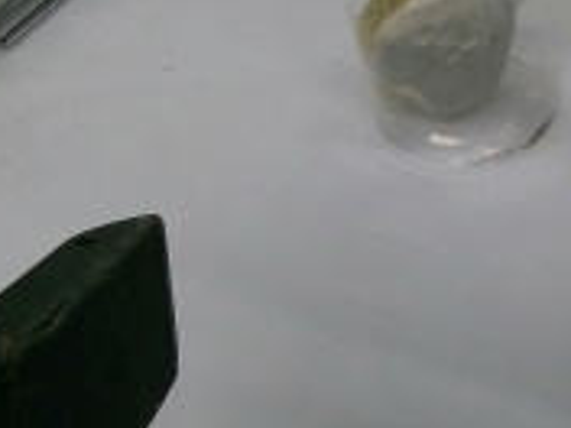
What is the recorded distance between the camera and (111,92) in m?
0.23

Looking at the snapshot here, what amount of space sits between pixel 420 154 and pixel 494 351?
0.06m

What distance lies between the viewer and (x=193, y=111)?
21.1cm

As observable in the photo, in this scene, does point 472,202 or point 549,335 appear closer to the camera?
point 549,335

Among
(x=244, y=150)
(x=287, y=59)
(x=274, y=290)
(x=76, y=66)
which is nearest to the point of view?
(x=274, y=290)

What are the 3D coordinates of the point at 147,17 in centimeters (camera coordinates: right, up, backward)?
(-4.4, 6.5, -24.7)

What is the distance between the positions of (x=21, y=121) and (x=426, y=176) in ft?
0.41

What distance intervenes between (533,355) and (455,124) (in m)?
0.07

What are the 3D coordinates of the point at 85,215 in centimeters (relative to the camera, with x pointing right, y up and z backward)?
(-5.0, -0.1, -19.4)

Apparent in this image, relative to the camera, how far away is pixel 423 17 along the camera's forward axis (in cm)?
16.0

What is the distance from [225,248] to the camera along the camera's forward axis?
175mm

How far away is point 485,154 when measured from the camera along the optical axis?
173 millimetres

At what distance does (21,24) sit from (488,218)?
0.583 ft

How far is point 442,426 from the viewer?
0.435 ft

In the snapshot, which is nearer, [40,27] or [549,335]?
[549,335]

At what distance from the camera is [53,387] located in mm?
70

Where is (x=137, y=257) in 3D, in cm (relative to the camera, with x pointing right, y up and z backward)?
(-1.7, -0.5, -8.7)

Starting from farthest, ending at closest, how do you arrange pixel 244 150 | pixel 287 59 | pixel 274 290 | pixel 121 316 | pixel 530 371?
pixel 287 59 > pixel 244 150 > pixel 274 290 > pixel 530 371 > pixel 121 316

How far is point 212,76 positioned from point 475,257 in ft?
0.34

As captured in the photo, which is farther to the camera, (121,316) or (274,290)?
(274,290)

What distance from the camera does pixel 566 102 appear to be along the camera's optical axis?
0.18 meters

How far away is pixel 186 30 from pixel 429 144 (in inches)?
3.87

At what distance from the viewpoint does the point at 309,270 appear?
0.541ft
